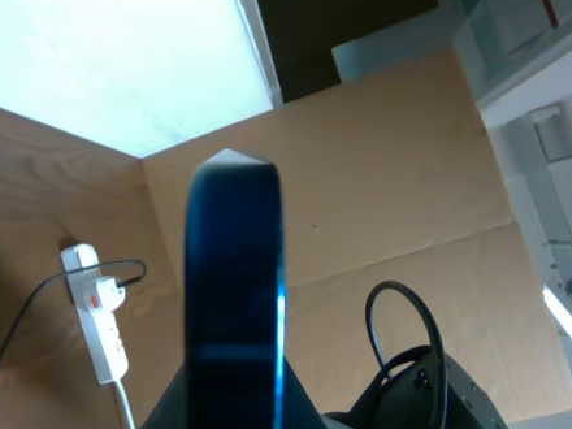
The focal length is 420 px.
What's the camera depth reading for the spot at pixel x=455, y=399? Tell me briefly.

About 22.9 centimeters.

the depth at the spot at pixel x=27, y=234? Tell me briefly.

52.7 centimeters, roughly.

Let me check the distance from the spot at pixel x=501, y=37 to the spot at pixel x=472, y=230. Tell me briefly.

Best guess: 249.9 centimeters.

